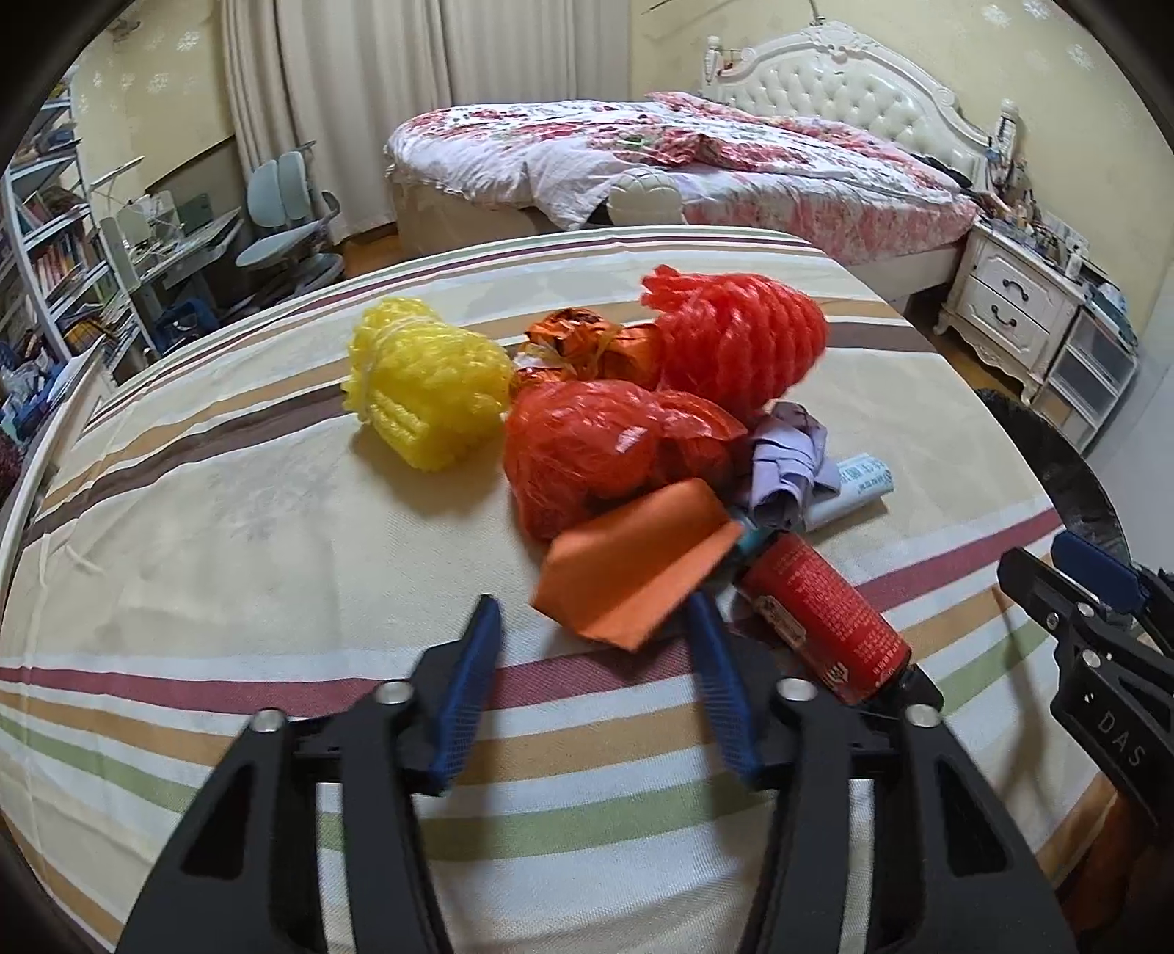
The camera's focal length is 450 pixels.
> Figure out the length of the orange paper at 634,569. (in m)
0.053 metres
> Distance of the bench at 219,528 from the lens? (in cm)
14.6 centimetres
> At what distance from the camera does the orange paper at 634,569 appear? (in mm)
112 millimetres
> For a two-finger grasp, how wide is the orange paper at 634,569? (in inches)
1.2 inches
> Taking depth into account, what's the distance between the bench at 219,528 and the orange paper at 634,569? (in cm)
17.7 centimetres
